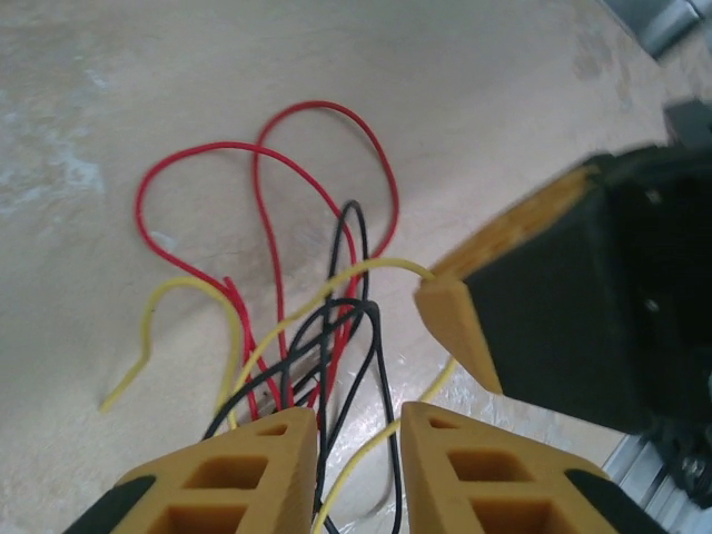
closest to lens, point (x=33, y=104) or point (x=552, y=214): Point (x=552, y=214)
camera range to point (x=223, y=486): 0.073 m
range point (x=699, y=267) to point (x=30, y=386): 0.214 m
depth at point (x=699, y=267): 0.085 m
depth to point (x=183, y=386): 0.188 m
line length point (x=33, y=104) to point (x=552, y=214): 0.205 m
